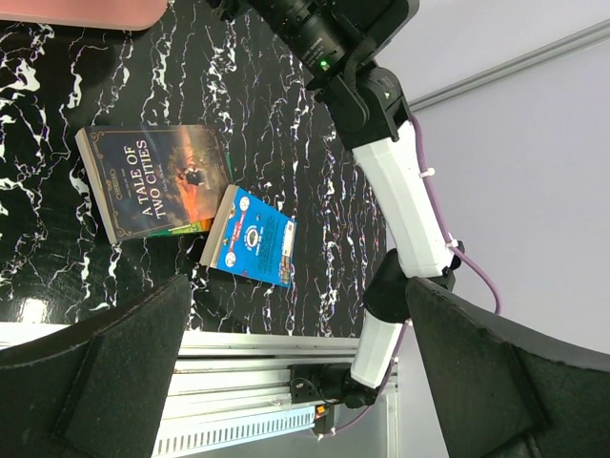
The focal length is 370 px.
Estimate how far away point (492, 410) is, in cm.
8.3
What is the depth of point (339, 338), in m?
0.84
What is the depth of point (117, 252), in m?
0.50
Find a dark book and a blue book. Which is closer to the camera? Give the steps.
Dark book: pixel (159, 178), depth ~ 51.7 cm
Blue book: pixel (251, 239), depth ~ 61.9 cm
Compare the depths: 51.7 < 61.9
Answer: dark book
